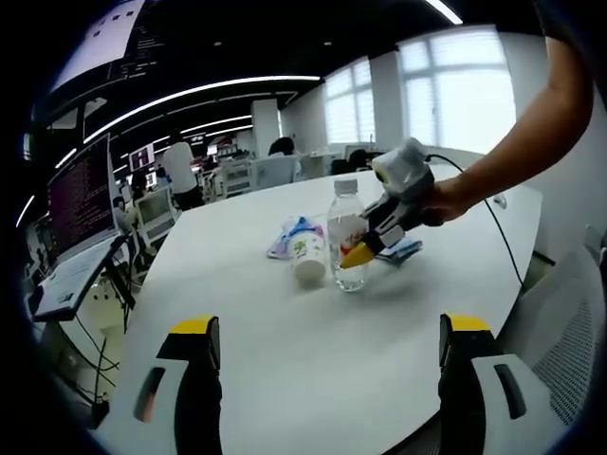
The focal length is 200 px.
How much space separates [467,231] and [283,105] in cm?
716.4

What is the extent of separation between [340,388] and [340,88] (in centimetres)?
477.0

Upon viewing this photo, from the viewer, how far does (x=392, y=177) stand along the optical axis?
24.4 centimetres

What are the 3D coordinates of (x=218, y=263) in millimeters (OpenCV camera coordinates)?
(-247, 72, 425)

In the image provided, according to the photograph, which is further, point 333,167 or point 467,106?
point 333,167

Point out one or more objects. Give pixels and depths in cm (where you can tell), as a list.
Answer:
- white cup [307,261]: 32.3 cm
- clear bottle [348,237]
- white worktop [285,332]: 25.3 cm

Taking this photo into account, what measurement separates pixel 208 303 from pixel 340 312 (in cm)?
23.3

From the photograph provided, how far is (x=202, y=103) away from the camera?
11.762 feet

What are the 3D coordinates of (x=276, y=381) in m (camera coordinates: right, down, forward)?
(-0.055, 0.172, 0.182)

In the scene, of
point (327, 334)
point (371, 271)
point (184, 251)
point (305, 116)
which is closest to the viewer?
point (327, 334)

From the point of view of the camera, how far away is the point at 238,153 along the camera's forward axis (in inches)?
215.70

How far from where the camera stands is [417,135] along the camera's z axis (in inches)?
96.12

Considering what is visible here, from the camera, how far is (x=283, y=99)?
209.67 inches

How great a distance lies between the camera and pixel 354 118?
3.576 meters

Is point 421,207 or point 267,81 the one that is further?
point 267,81

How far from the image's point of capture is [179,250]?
1.646ft

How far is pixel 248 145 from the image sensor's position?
18.457ft

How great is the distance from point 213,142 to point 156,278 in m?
6.447
